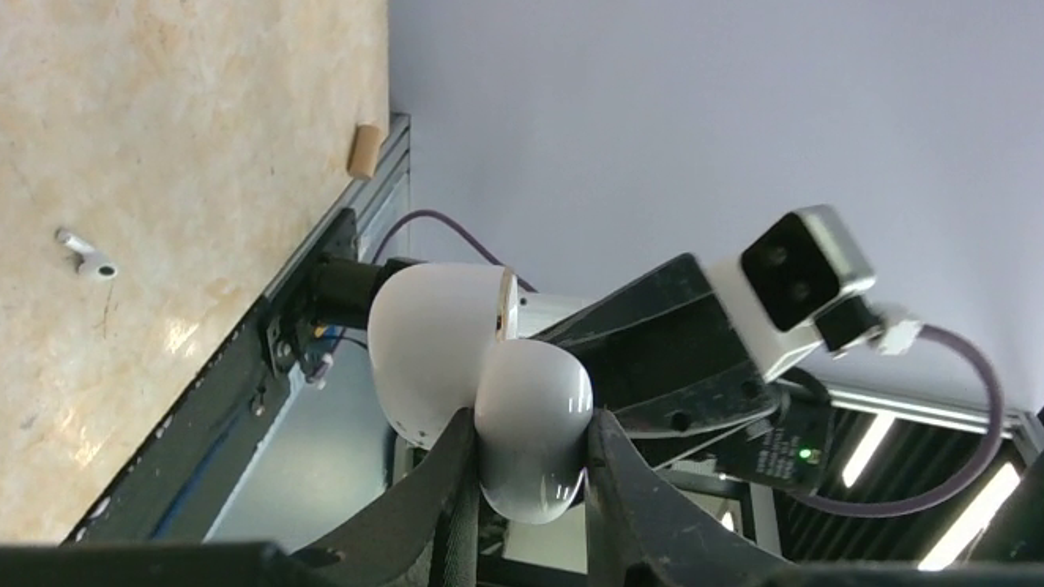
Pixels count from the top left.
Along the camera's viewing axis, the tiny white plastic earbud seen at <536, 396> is 122 mm out.
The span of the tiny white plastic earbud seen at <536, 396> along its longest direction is 36 mm.
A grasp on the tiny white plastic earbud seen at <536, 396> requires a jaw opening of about 21 mm.
